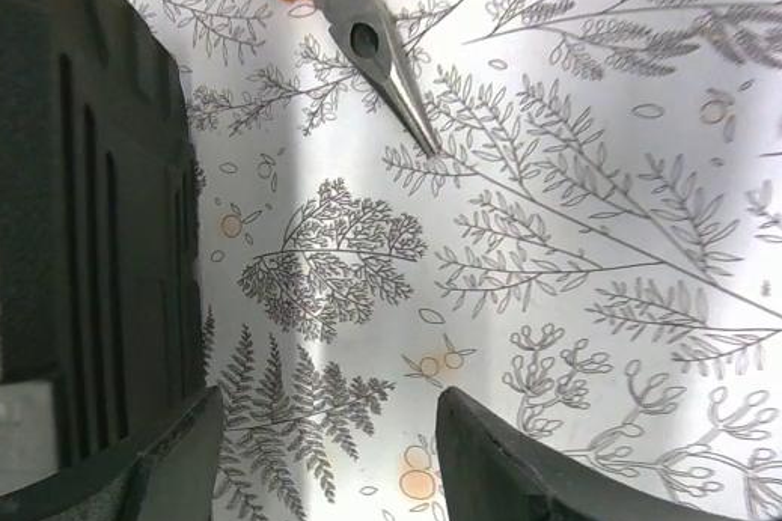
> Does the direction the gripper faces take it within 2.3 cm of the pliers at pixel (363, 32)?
no
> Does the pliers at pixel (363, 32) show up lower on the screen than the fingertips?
no
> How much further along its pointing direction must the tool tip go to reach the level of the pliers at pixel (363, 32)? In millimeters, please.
122
